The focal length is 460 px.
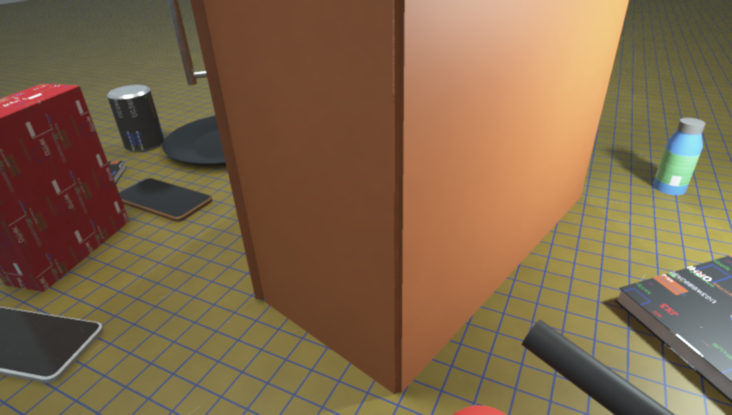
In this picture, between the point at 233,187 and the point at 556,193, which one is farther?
the point at 556,193

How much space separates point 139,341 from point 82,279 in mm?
152

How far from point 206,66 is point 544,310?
408 millimetres

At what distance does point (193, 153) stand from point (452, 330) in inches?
23.74

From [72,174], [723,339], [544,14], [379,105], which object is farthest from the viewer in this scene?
[72,174]

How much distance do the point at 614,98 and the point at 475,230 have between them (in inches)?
32.09

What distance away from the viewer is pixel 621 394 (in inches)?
10.78

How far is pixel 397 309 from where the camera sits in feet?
1.174

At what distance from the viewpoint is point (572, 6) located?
0.416m

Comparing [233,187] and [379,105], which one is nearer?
[379,105]

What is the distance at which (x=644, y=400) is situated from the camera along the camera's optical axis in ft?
0.887

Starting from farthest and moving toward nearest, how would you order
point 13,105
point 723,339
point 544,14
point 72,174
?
point 72,174 > point 13,105 > point 723,339 > point 544,14

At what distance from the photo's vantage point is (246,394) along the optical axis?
0.414 meters

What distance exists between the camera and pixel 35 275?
20.83 inches

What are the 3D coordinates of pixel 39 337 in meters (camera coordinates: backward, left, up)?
(-0.470, 0.335, -0.133)

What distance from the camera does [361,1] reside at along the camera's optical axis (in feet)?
0.827

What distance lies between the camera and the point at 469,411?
0.330 meters

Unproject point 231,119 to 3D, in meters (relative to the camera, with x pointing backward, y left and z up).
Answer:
(-0.397, 0.116, 0.076)

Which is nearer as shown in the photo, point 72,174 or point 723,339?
point 723,339

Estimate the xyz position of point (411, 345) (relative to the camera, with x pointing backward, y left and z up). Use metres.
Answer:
(-0.392, -0.039, -0.118)

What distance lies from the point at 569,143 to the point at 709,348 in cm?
25.3

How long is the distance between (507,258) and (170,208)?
1.575 feet

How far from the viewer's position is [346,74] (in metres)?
0.283
